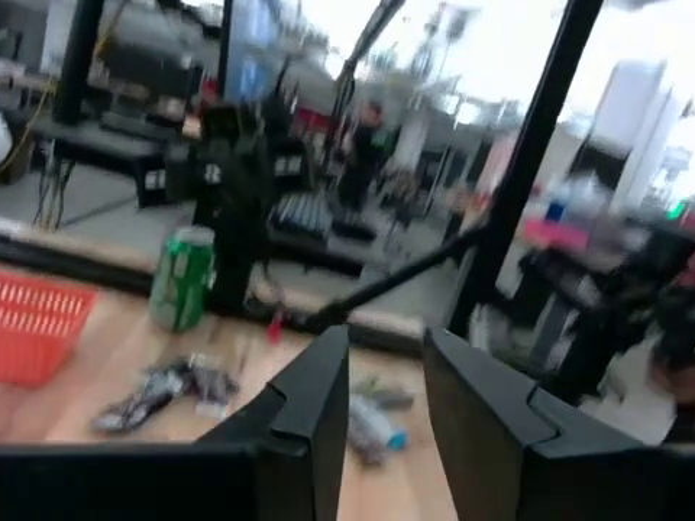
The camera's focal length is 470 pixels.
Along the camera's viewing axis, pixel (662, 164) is 132.3 inches out.
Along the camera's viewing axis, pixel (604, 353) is 29.6 inches out.
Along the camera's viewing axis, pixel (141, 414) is 16.2 inches out.
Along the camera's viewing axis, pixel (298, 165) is 19.5 inches out.
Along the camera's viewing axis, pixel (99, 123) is 41.8 inches out.
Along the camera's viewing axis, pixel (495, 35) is 147.3 inches out.
